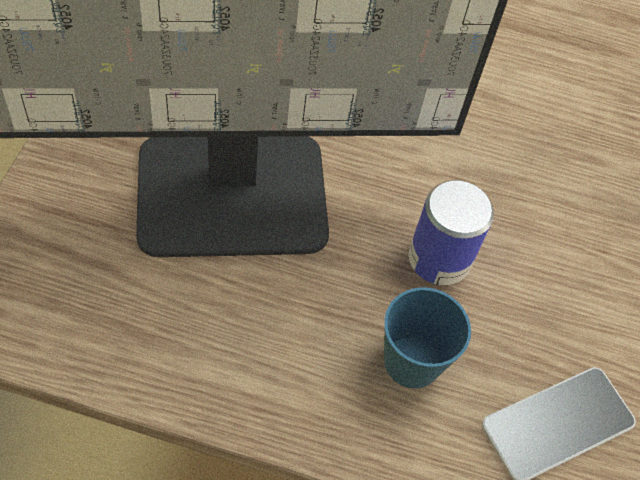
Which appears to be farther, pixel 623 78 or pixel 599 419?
pixel 623 78

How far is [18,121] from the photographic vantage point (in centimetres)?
90.2

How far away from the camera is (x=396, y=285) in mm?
1006

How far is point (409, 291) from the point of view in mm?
903

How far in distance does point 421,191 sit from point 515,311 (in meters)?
0.187

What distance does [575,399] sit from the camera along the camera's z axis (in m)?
0.942

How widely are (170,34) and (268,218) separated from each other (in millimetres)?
278

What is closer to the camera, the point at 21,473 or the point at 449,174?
the point at 449,174

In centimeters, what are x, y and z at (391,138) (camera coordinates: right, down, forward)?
(9.0, -12.8, 111.9)

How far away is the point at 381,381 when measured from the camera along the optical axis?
3.088 ft

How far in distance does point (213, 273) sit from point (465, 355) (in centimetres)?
29.3

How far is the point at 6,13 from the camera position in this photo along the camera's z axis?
77.9 centimetres

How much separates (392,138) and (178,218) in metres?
0.294

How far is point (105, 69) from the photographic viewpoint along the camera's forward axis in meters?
0.848

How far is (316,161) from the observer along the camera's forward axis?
3.532 ft

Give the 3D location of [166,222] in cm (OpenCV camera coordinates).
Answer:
(-17.5, -2.0, 101.0)

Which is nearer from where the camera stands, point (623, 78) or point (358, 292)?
point (358, 292)

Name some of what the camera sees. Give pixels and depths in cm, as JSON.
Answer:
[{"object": "can", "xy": [450, 232], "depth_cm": 92.0}, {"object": "monitor", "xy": [238, 99], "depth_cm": 90.0}]
